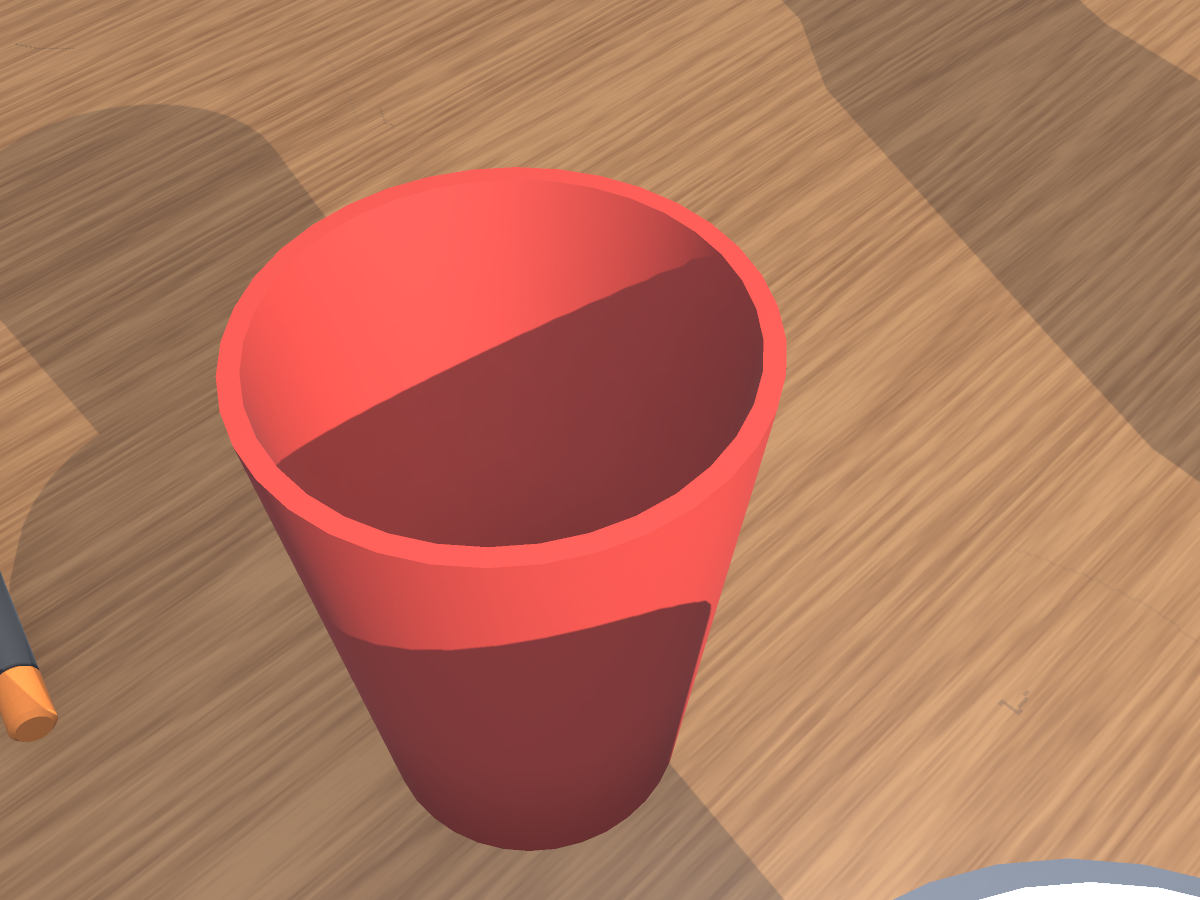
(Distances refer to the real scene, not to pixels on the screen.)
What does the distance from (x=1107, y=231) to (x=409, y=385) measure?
20.2cm

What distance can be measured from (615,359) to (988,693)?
0.10 meters

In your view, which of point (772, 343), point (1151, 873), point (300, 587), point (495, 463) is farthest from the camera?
point (300, 587)

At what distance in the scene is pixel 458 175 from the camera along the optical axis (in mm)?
206

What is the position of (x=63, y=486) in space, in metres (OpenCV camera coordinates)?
(-0.113, 0.008, 0.292)

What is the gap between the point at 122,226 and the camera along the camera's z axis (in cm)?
34.9

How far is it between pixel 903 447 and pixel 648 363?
3.85 inches

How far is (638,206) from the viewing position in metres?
0.20

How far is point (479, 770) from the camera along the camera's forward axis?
20.9cm

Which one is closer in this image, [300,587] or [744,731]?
[744,731]

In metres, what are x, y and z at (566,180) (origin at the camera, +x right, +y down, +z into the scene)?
(-0.005, -0.040, 0.205)

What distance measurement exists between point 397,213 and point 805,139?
0.19 metres

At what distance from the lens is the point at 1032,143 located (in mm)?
368

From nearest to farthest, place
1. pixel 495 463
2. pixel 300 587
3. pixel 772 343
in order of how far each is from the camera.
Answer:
1. pixel 772 343
2. pixel 495 463
3. pixel 300 587

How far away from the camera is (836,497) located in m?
0.29

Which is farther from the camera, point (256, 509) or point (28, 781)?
point (256, 509)

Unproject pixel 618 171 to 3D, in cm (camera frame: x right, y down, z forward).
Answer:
(0.5, -7.2, 36.2)

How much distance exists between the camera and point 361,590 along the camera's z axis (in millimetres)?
171

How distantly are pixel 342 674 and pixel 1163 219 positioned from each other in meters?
0.23

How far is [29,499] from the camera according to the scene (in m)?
0.29

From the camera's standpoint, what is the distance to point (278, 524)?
175 mm

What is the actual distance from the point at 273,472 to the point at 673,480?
78 millimetres

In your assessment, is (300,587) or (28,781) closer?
(28,781)
